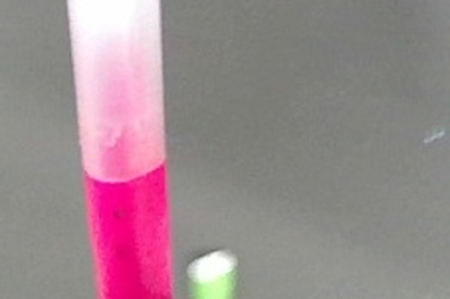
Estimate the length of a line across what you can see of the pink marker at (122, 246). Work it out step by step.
True size ≈ 1.4 cm
Edges: (94, 248), (170, 245)
Size in pixels = √((170 - 94)² + (248 - 245)²) = 76 px
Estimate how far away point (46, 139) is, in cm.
37.4
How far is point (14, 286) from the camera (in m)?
0.45
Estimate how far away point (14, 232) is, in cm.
41.9
